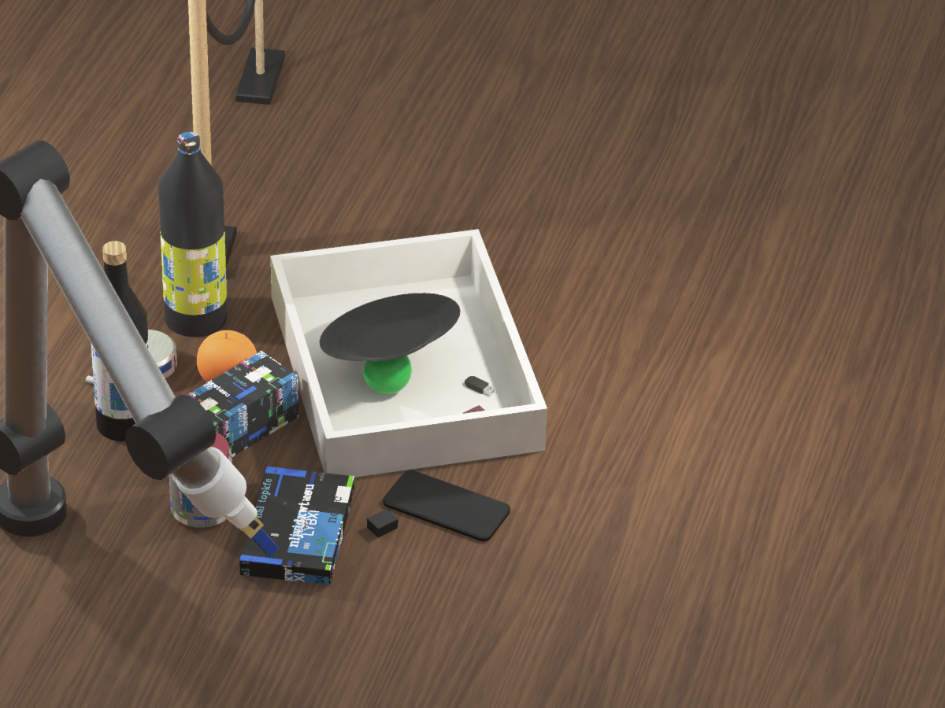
How far is the box at <299, 525> from me, looking through this camera?
4.52 m

Distance between the box at <299, 525> and the spot at pixel <360, 426> please
0.24 m

distance camera the phone at <446, 505>
4.59 m

I need to know which of the plate at <390, 327> and the spot at pixel <173, 460> is farther from the camera.
the plate at <390, 327>

The bottle at <193, 242> is it farther from camera than the spot at pixel <897, 35>? (Y/N)
N

The spot at pixel <176, 328> is how far from the camera?
4.86 m

If I'm looking through this camera, how far away is the spot at pixel <341, 434>?
4.59 m

